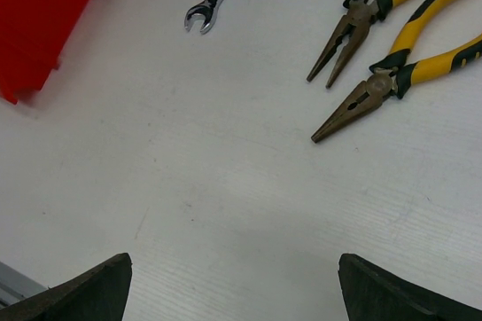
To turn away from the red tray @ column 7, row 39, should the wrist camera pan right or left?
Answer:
right
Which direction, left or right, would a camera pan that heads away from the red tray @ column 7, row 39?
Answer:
right
